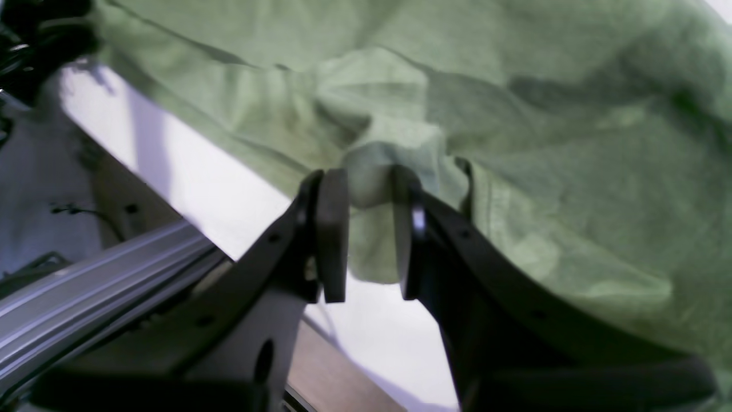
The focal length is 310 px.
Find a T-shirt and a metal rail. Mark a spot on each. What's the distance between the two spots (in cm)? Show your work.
T-shirt: at (515, 142), depth ≈ 12.8 cm
Metal rail: at (97, 298), depth ≈ 30.7 cm
Difference across the image ≈ 34.8 cm
Depth difference = 30.7 - 12.8 = 17.9 cm
Total distance = √(difference across the image² + depth difference²) = √(34.8² + 17.9²) = 39.1 cm
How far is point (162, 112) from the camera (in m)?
0.256
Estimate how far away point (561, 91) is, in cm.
11.6
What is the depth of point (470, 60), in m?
0.127
